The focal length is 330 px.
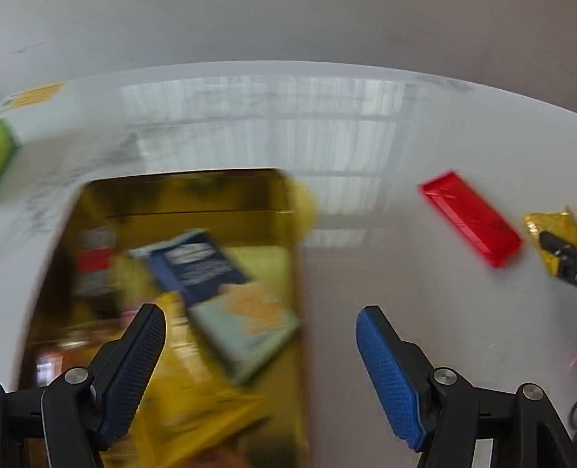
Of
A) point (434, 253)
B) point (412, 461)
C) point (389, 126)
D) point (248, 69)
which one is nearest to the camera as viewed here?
point (412, 461)

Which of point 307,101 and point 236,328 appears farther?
point 307,101

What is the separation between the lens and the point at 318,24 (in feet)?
2.96

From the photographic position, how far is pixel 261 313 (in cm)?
20.3

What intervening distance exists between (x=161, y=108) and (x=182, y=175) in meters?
0.21

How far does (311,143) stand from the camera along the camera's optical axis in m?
0.35

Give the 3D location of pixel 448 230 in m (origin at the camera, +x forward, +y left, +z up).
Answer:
(0.278, -0.146, 0.002)

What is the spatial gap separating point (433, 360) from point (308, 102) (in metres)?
0.33

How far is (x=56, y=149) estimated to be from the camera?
344 millimetres

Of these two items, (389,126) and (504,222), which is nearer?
(504,222)

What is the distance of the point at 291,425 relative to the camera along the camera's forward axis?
18.0cm

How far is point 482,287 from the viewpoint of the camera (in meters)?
0.24

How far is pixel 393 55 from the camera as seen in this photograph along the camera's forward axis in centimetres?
98.6

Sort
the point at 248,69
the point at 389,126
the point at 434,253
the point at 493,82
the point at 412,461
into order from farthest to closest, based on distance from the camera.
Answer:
the point at 493,82 → the point at 248,69 → the point at 389,126 → the point at 434,253 → the point at 412,461

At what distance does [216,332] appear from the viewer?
0.18 metres

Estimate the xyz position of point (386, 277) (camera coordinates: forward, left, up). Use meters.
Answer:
(0.248, -0.076, -0.034)

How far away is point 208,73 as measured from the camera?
45.2 centimetres

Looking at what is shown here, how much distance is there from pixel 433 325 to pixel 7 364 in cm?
33.9

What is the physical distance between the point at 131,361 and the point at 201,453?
0.360 feet

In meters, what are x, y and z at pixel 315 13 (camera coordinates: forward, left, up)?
(0.868, -0.100, 0.689)

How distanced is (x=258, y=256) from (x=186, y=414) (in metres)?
0.14

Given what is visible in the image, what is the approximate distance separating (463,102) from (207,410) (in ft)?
1.67
